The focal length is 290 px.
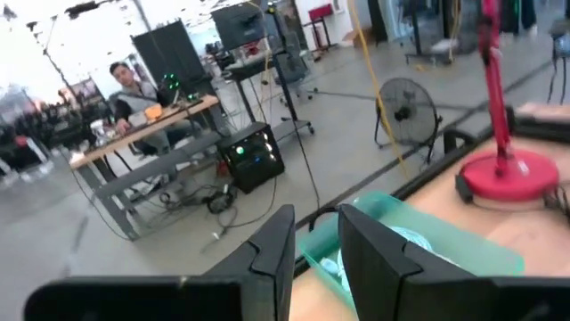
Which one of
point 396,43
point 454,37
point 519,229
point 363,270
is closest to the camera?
point 363,270

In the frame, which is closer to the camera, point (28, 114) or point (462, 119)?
point (462, 119)

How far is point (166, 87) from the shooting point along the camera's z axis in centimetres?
272.8

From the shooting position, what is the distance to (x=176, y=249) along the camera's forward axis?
225.5 centimetres

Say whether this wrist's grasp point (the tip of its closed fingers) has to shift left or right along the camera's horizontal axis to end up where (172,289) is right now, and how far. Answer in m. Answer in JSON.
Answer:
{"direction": "left", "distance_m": 0.025}

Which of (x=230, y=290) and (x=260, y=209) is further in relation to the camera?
(x=260, y=209)

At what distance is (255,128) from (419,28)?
370.9 cm

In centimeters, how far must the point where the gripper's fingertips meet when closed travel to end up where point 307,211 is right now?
208.3

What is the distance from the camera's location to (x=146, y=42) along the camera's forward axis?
2.661 m

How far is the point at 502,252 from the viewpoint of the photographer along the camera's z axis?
1.172ft

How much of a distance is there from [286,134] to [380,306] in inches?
135.58

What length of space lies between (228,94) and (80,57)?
1441 mm

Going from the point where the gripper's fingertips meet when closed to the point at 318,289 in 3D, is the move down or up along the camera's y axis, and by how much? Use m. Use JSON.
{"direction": "down", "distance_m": 0.189}

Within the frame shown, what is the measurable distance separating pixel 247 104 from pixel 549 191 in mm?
2988

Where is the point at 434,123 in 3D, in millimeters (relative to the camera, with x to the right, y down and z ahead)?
(1093, -300, 2133)

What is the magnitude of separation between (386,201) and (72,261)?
3.019m

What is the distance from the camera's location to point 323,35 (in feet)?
18.874

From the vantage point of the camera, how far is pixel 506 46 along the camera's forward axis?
150.32 inches

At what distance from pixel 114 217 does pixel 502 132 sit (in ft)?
9.196

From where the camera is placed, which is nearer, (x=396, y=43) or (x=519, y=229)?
(x=519, y=229)

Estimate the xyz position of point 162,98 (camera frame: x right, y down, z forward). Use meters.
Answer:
(-1.188, -0.622, 2.734)

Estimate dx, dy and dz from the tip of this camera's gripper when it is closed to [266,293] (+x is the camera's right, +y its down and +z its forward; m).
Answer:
(-0.014, 0.005, -0.057)

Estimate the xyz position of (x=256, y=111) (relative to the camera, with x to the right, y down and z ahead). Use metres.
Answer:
(-0.360, -0.616, 3.430)

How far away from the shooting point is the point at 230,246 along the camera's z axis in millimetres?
2087

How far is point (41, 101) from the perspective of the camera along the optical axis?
9.877 feet

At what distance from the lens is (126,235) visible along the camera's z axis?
267.6 centimetres

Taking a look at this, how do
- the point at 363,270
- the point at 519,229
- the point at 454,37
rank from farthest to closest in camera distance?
the point at 454,37
the point at 519,229
the point at 363,270
